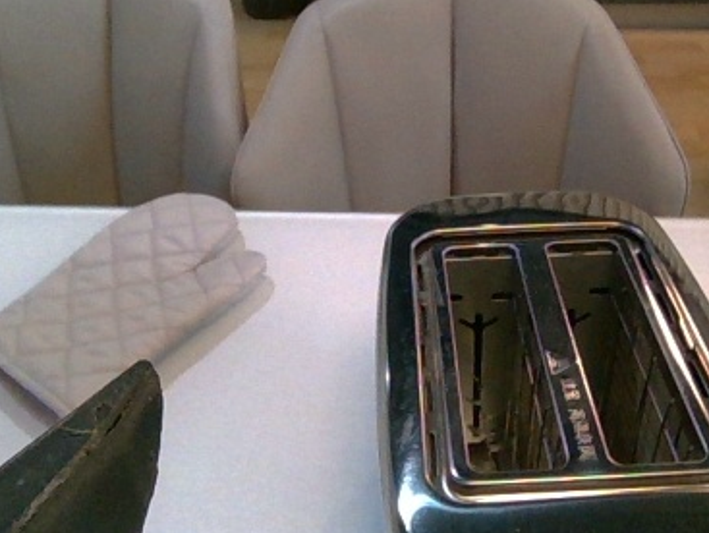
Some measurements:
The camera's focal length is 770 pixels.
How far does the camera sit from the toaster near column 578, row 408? 306 millimetres
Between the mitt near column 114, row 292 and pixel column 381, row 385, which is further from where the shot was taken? the mitt near column 114, row 292
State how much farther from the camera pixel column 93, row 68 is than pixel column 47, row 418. 422 millimetres
